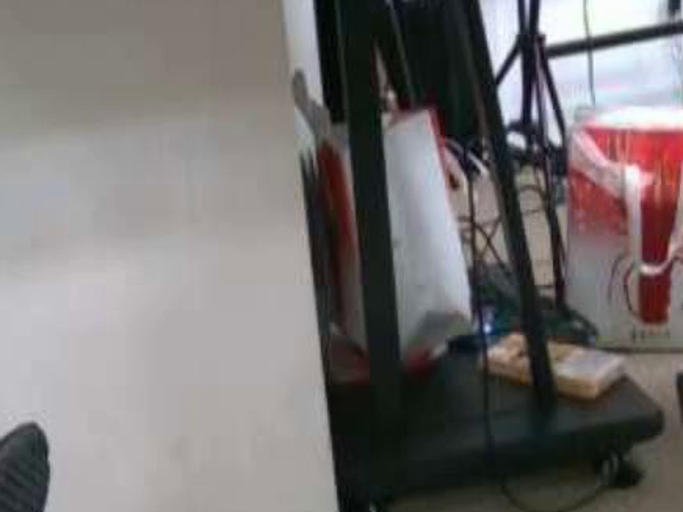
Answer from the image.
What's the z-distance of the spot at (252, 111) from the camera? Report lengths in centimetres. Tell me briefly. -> The distance between the lens and the spot at (252, 111) is 80.6 cm.
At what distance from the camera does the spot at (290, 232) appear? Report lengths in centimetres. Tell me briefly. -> From the viewpoint of this photo, the spot at (290, 232) is 83.2 cm away.
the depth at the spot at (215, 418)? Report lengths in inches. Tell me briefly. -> In this image, the depth of the spot at (215, 418) is roughly 33.8 in.
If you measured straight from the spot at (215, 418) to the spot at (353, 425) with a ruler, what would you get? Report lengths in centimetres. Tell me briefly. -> Measured point to point, the spot at (215, 418) and the spot at (353, 425) are 25.4 cm apart.
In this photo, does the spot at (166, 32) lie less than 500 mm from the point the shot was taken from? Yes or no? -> No.
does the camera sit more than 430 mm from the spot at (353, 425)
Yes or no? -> Yes.
